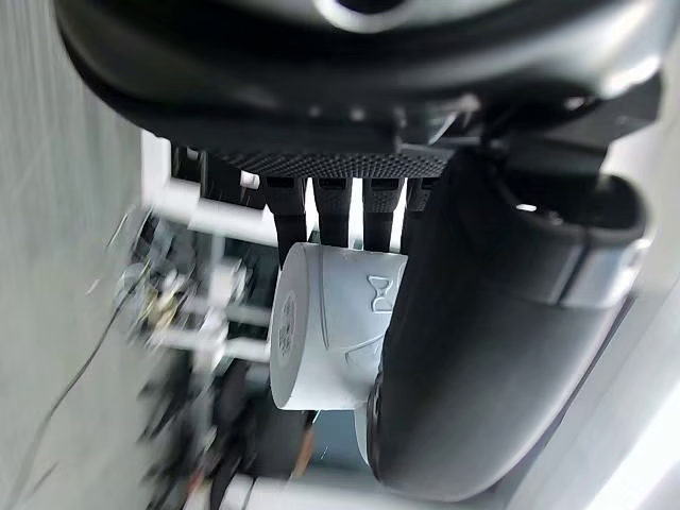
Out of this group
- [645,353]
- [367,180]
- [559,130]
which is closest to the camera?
[559,130]

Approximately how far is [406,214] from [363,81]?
0.310 feet

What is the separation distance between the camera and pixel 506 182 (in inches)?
1.76

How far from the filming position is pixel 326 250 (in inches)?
4.57

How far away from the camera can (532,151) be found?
45mm

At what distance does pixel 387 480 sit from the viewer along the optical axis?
0.243ft

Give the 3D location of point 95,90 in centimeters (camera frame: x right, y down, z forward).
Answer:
(-4.1, -2.8, 4.9)

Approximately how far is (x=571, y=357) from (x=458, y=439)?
0.084 ft

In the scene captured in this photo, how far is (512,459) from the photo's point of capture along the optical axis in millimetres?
62

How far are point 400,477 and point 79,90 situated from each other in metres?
1.440

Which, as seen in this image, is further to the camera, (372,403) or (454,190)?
(372,403)

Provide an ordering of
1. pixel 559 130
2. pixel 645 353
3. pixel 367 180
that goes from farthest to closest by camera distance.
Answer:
pixel 645 353 → pixel 367 180 → pixel 559 130

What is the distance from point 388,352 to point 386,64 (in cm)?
5.1

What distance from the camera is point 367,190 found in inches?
4.76

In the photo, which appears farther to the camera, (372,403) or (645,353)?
(645,353)

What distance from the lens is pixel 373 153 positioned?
5.3 centimetres

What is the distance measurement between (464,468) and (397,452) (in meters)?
0.014

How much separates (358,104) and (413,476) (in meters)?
0.073

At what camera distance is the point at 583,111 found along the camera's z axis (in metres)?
0.043

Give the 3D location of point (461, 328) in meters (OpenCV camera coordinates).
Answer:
(0.017, 0.010, 0.050)

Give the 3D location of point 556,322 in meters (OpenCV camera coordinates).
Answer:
(0.030, 0.008, 0.047)

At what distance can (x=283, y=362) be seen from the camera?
12.0 centimetres

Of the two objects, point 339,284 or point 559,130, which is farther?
point 339,284
